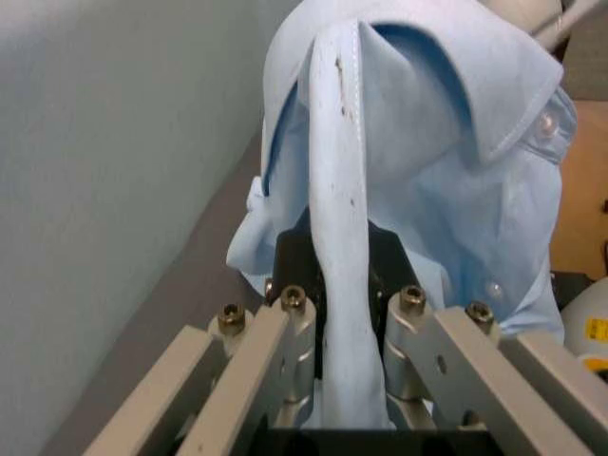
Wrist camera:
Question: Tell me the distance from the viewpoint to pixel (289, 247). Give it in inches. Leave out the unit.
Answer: 4.6

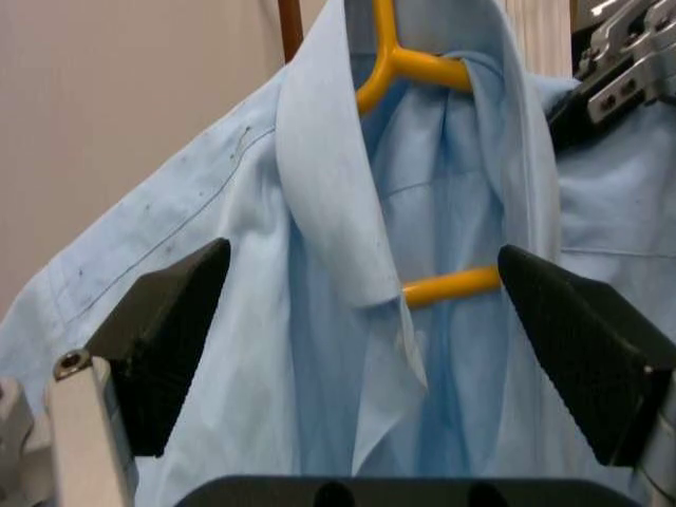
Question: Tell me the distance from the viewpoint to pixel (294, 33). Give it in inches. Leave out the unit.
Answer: 33.4

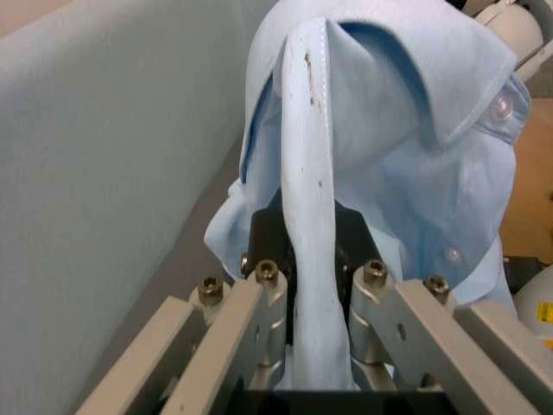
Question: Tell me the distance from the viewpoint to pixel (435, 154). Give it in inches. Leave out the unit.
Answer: 5.8

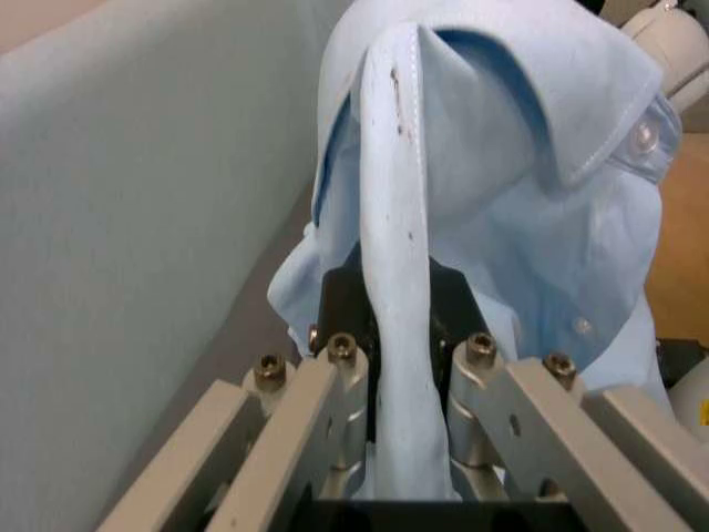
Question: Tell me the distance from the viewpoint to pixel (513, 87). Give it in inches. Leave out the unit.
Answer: 5.2

